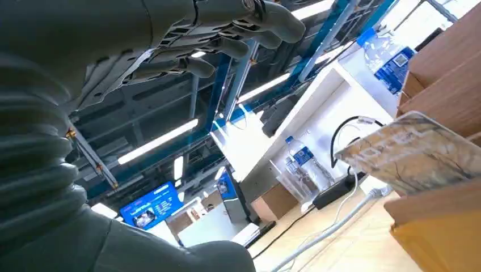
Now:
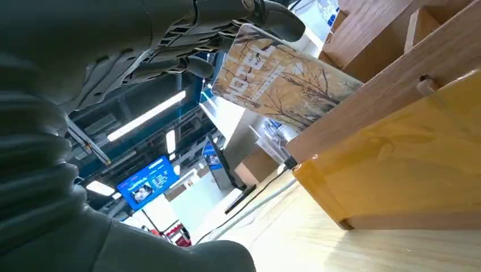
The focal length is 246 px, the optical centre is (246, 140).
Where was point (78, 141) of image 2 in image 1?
[90, 162]
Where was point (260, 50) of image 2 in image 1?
[416, 131]
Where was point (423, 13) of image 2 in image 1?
out of view
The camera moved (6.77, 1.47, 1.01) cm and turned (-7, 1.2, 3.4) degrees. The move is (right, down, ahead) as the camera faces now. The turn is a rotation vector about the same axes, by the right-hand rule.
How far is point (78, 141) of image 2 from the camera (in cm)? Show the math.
Same point in image 1: (90, 162)
Lens distortion: small
Without the rotation = (90, 162) rotated by (7, -1.2, -3.4) degrees = (84, 141)
Shift in x = 84 - 78 = 6 px, too small to triangulate
Depth by eye ≈ 281.7 cm
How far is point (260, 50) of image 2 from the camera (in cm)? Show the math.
Same point in image 1: (416, 131)
Lens distortion: small
Without the rotation = (416, 131) rotated by (7, -1.2, -3.4) degrees = (409, 91)
Shift in x = 409 - 260 = 149 px
Pixels from centre = 409 - 246 = 163 px
Depth = (focal length * move right - pixels from centre * move ahead) / shift = (246 * 6.77 - 163 * 1.01) / 149 = (1665.42 - 164.63) / 149 = 1500.79 / 149 = 10.1 cm
